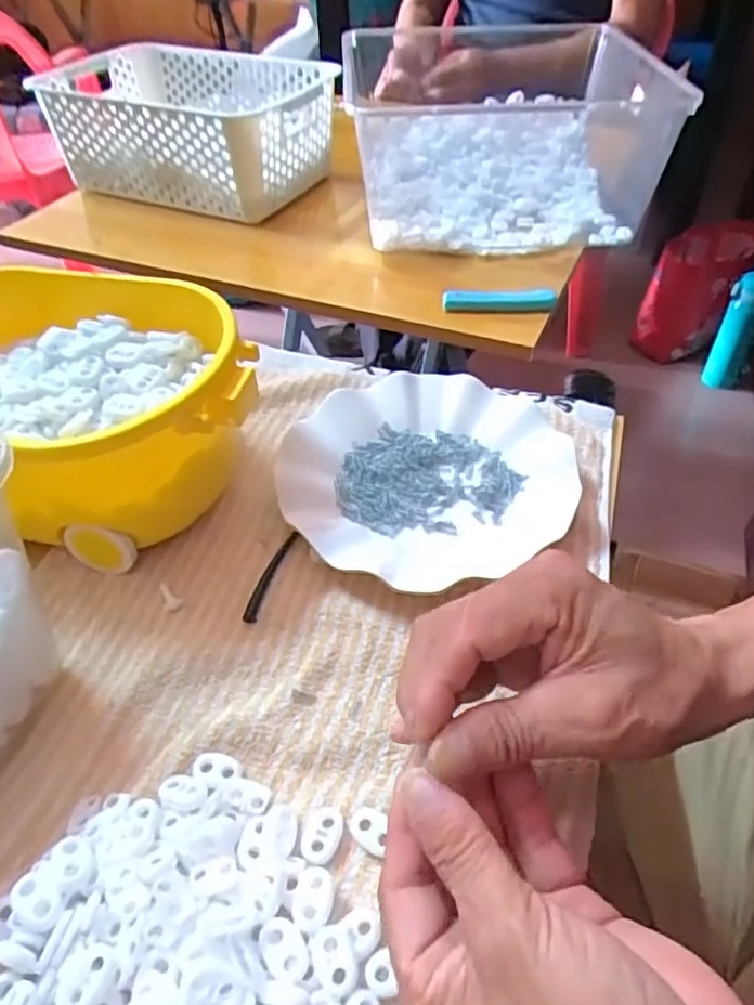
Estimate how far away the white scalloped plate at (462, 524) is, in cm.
43.0
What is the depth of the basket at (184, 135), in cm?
77.5
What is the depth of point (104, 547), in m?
0.374
